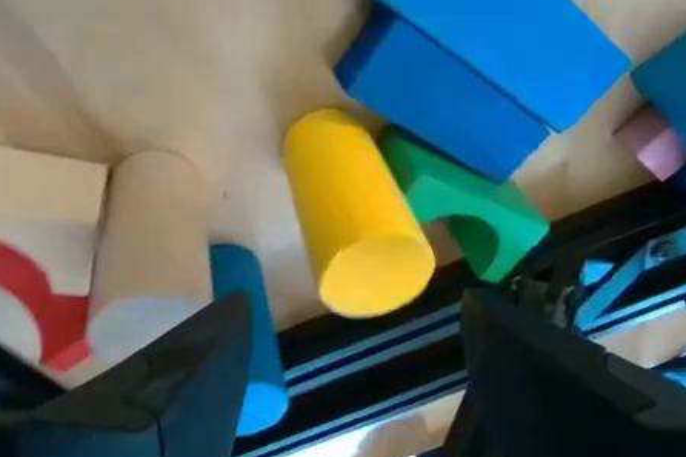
In image pixels, stepping by dx = x of the yellow block near (x=369, y=251) minus x of the green block near (x=499, y=226) moves you which way, right or left?
[A] left
[B] right
A
From the camera's view, does putting your hand on the right side of the green block near (x=499, y=226) and pushing move the green block near (x=499, y=226) toward the yellow block near (x=369, y=251)?
[A] yes
[B] no
A
